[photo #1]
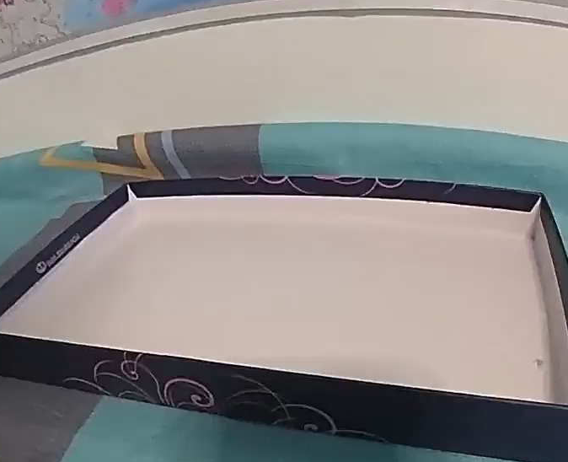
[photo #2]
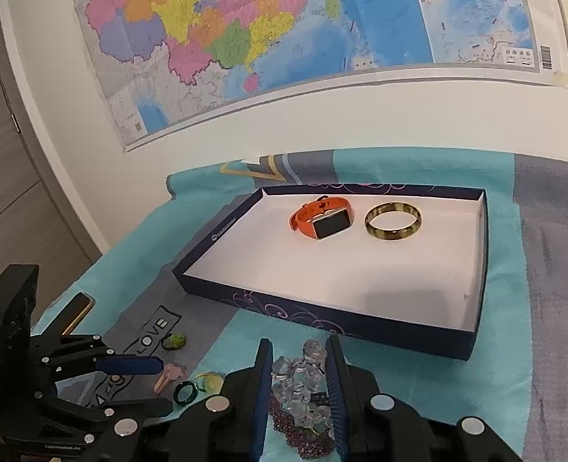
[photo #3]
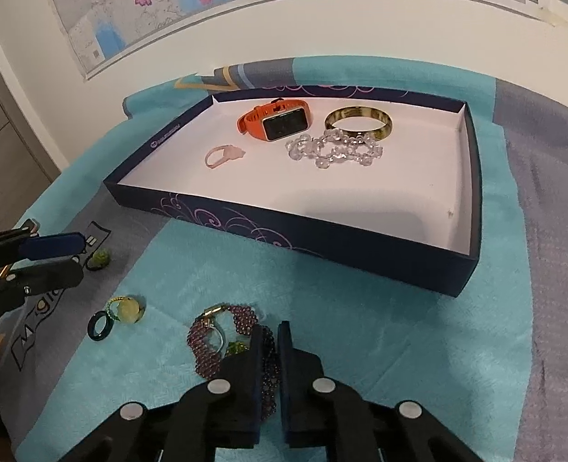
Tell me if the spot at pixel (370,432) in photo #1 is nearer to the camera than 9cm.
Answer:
no
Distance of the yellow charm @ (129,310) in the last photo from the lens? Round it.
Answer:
roughly 15cm
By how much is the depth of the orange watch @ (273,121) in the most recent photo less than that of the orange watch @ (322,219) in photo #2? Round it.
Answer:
8cm
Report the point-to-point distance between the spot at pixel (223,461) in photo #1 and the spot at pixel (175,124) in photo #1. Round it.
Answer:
roughly 35cm
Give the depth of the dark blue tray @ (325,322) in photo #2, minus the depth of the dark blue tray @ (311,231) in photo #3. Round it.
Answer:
8cm
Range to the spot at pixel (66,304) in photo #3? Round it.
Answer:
roughly 17cm
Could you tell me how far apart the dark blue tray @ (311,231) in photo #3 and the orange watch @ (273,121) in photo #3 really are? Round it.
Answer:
roughly 14cm
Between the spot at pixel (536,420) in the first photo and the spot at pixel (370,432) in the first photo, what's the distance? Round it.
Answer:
roughly 6cm
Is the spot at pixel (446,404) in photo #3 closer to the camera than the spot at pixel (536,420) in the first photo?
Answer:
yes
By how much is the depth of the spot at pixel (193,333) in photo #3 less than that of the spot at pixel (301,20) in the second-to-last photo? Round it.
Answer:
21cm
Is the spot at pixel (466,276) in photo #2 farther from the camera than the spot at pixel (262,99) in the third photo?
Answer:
no
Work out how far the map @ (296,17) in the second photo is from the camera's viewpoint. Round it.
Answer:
roughly 34cm
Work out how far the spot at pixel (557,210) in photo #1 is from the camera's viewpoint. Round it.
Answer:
roughly 36cm
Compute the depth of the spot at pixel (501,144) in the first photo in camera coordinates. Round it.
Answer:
roughly 37cm
